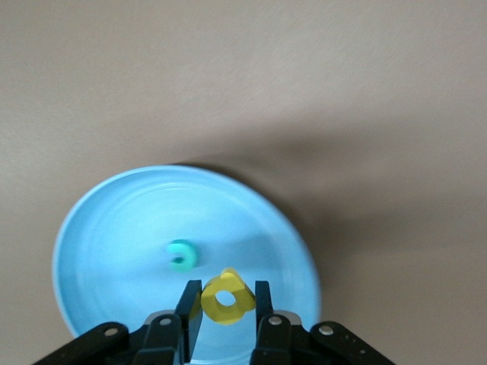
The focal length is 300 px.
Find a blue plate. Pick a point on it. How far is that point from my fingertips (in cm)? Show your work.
Where the fingertips would meet: at (227, 297), depth: about 16.4 cm
Blue plate: at (114, 274), depth: about 23.6 cm
Forward = object depth - fingertip depth = 23.6 - 16.4 = 7.2 cm
Right of the fingertips: about -9.5 cm
Down from the fingertips: about 0.9 cm
Straight-line distance = sqrt(forward^2 + right^2 + down^2) = sqrt(7.2^2 + (-9.5)^2 + 0.9^2) = 12.0 cm
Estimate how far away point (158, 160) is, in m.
0.215
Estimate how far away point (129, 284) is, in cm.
23.8
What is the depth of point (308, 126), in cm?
19.6
